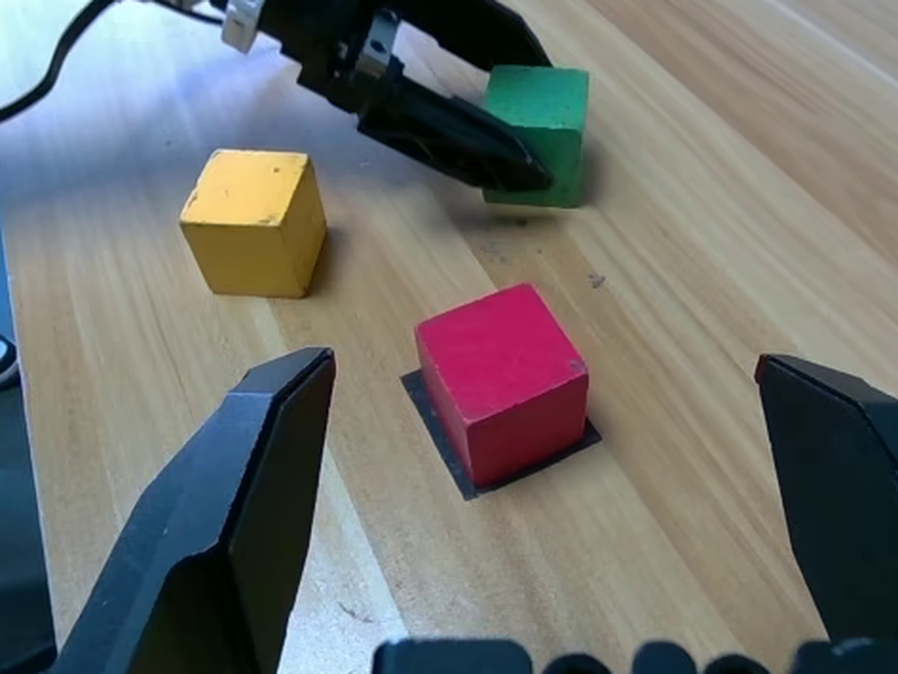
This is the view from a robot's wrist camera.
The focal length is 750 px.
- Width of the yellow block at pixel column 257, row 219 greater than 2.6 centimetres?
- Yes
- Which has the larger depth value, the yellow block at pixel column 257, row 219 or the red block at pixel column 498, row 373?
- The yellow block, it's more distant.
